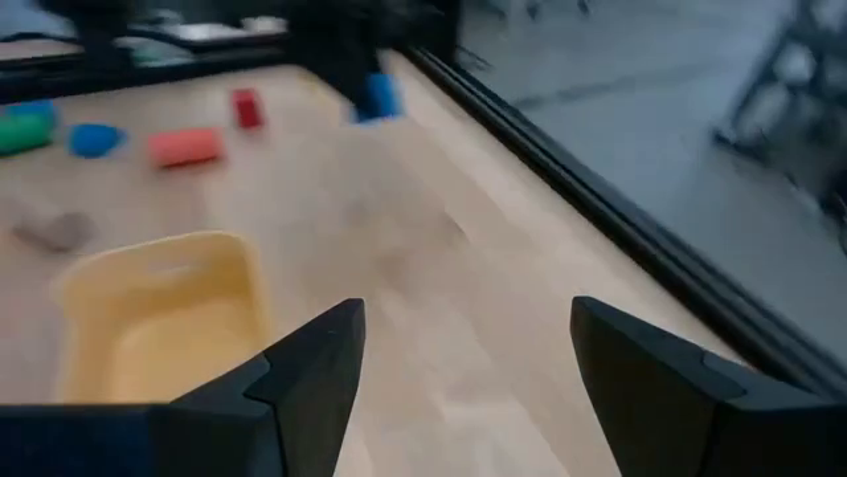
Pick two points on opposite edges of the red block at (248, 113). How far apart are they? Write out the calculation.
True span ≈ 3.9 cm
Endpoints: (243, 89), (251, 127)
Apparent span = √((251 − 243)² + (127 − 89)²) = 39 px
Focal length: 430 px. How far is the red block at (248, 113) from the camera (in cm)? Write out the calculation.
Depth = focal length × true span / apparent span = 430 × 3.9 / 39 = 43.0 cm
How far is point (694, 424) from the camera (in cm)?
6.3
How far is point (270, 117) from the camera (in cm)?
47.7
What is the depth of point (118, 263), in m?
0.252
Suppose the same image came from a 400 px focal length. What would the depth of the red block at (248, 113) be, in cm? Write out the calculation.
Depth = focal length × true span / apparent span = 400 × 3.9 / 39 = 40.0 cm
